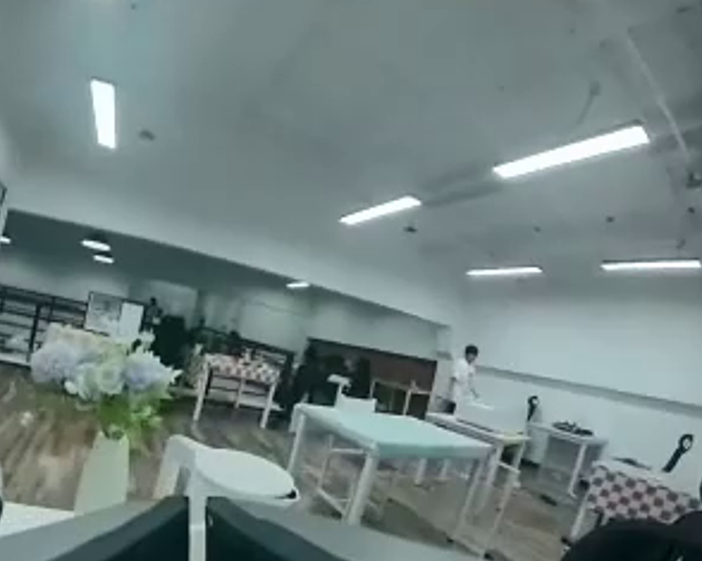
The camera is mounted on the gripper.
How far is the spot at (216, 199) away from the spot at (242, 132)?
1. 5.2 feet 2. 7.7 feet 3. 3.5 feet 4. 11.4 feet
3

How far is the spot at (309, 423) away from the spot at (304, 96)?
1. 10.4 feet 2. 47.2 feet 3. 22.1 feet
1

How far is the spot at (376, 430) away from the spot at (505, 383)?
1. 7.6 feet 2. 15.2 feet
2

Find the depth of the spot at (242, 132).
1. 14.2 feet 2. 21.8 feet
1

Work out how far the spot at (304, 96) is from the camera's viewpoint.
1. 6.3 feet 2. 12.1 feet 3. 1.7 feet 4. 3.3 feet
2

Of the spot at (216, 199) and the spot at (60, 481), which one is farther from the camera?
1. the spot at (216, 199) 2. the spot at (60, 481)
1

